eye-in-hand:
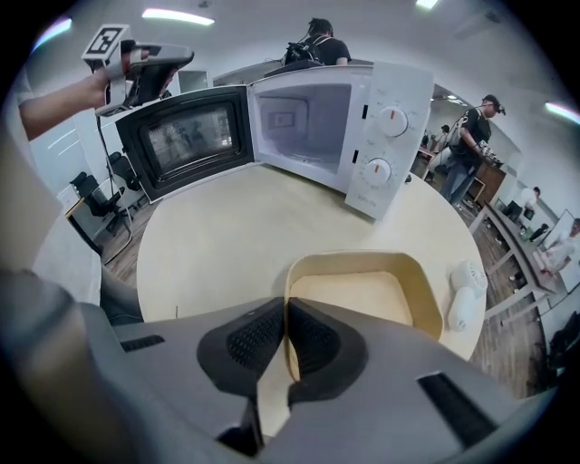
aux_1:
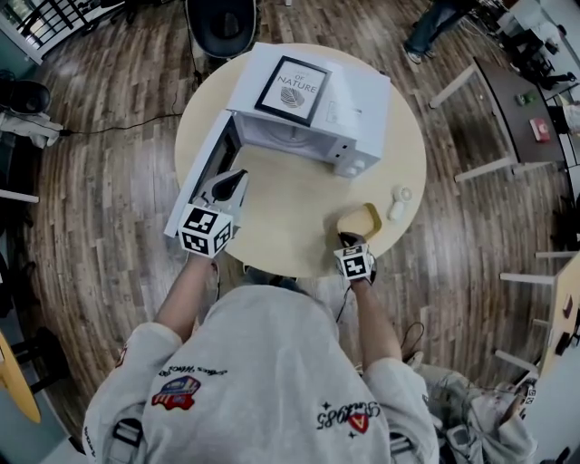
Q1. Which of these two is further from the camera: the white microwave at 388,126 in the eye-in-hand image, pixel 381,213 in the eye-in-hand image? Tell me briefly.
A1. pixel 381,213 in the eye-in-hand image

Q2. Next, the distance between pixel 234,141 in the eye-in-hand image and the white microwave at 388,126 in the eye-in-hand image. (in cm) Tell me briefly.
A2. ~39.9 centimetres

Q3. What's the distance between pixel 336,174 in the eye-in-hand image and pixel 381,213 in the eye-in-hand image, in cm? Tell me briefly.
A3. ~12.6 centimetres

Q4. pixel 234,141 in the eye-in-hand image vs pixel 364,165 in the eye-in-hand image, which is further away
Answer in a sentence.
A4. Pixel 234,141 in the eye-in-hand image is more distant.

